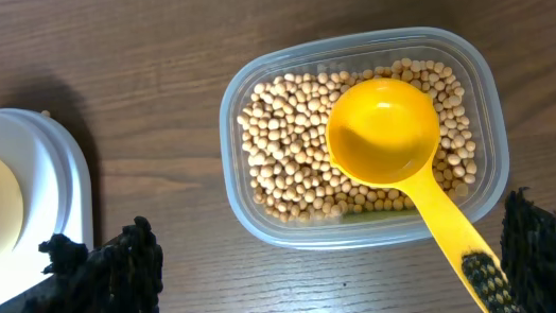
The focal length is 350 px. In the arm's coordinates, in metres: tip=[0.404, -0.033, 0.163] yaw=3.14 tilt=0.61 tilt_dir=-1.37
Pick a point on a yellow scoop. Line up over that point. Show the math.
Yellow scoop: pixel (384, 131)
Spot straight below the gripper: (345, 208)
Error right in the image ≈ 0.025 m
Error up in the image ≈ 0.048 m
Image right, in the arm's axes = (cos(yaw), sin(yaw)) = (cos(3.14), sin(3.14)) = (-1.000, 0.002)
Image up, in the arm's axes = (-sin(yaw), cos(yaw)) = (-0.002, -1.000)
Move = error right × image right + error up × image up = 0.025 × (-1.000, 0.002) + 0.048 × (-0.002, -1.000) = (-0.025, -0.048) m
Target = tip + move = (0.404, -0.033) + (-0.025, -0.048) = (0.379, -0.081) m
Distance to move = √((-0.025)² + (-0.048)²) = 0.054 m
Lined up before the move (within 0.02 m)? 0.054 ≥ 0.02, so no
